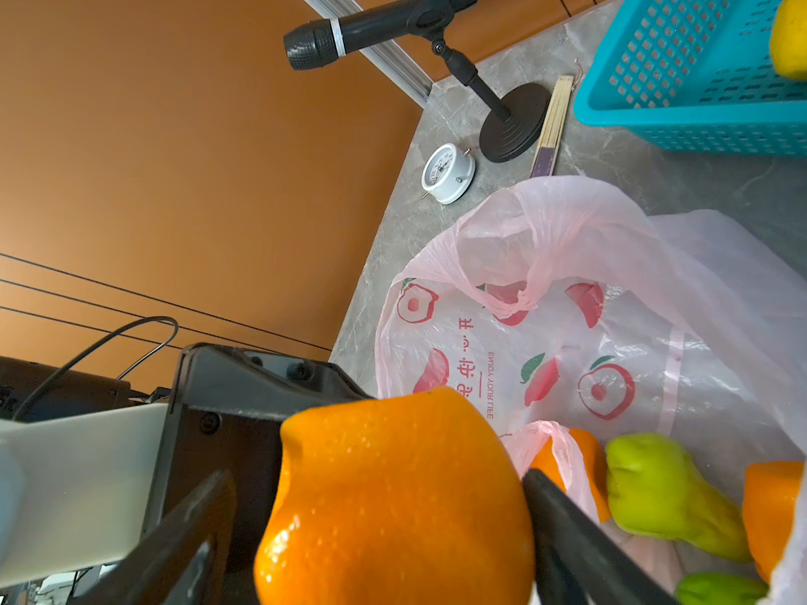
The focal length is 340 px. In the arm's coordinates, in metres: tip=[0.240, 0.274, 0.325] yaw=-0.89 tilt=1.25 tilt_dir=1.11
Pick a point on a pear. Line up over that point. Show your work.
Pear: at (661, 492)
Where the gripper would land: (661, 509)
Offset right in the image ~ 0.003 m
Offset up in the image ~ 0.009 m
Image right, in the arm's axes = (cos(yaw), sin(yaw)) = (cos(-0.89), sin(-0.89)) = (0.629, -0.777)
Image up, in the arm's axes = (-sin(yaw), cos(yaw)) = (0.777, 0.629)
Move = offset right * image right + offset up * image up = 0.003 * (0.629, -0.777) + 0.009 * (0.777, 0.629) = (0.009, 0.003) m
Target = tip + move = (0.240, 0.274) + (0.009, 0.003) = (0.249, 0.277) m
Distance to move = sqrt(0.009**2 + 0.003**2) = 0.009 m
Lined up already (within 0.02 m)? 0.009 < 0.02, so yes
